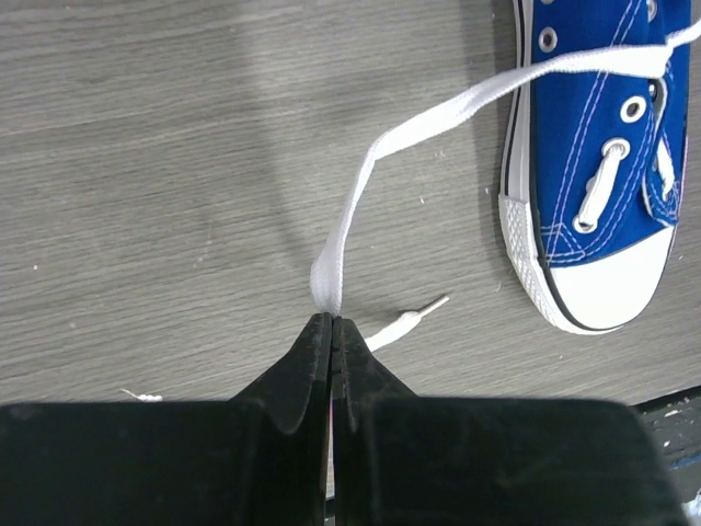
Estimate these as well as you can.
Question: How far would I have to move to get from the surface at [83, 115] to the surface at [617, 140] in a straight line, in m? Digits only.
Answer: 0.206

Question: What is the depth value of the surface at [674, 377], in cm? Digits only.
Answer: 33.0

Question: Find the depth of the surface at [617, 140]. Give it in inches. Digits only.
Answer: 7.2

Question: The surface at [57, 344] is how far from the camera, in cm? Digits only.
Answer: 21.0

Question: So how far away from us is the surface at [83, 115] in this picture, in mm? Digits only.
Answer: 180

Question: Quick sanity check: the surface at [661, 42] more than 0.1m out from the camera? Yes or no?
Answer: Yes.

